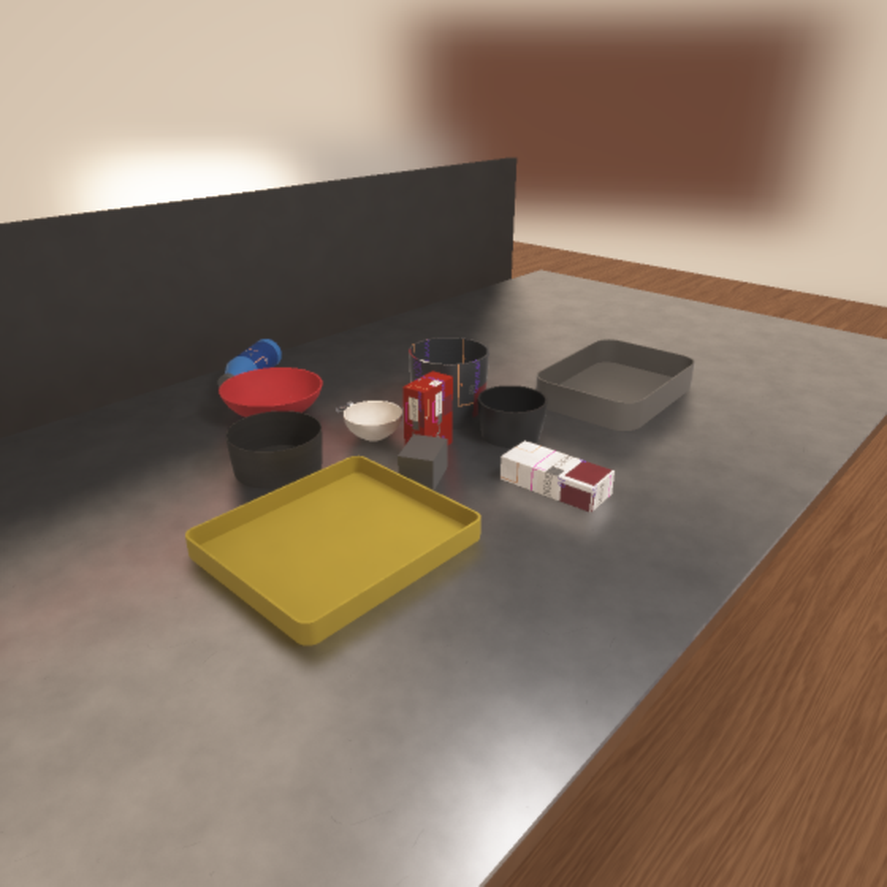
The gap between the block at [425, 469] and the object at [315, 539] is 0.009 meters.
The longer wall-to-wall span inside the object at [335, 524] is 0.254 meters.
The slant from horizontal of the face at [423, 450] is 1 deg.
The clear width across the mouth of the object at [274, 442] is 0.123 meters.
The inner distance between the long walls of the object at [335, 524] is 0.220 meters.
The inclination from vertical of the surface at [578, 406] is 0 deg.
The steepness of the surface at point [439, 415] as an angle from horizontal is 90 deg.
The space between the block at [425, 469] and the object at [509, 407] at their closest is 0.090 meters.
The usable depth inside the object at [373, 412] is 0.032 meters.
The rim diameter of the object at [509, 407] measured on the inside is 0.095 meters.
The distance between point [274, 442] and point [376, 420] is 0.156 meters.
